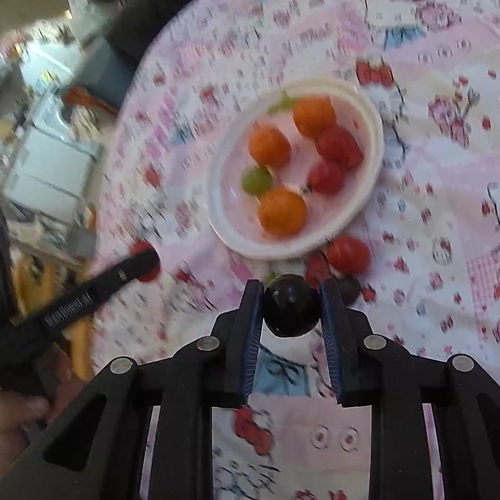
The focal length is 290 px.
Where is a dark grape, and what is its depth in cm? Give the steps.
Pixel: (293, 305)
Endpoints: (291, 273), (291, 337)
Apparent span = 337 - 273 = 64 px
Actual span ~ 2.6 cm
Distance from the camera = focal length * actual span / apparent span = 290 * 2.6 / 64 = 11.8 cm
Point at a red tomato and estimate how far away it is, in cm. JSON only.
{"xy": [349, 253], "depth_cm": 21.1}
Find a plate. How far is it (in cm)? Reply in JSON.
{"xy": [232, 226], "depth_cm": 29.4}
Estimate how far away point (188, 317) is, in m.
0.28
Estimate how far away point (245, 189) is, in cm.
29.7
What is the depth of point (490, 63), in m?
0.19
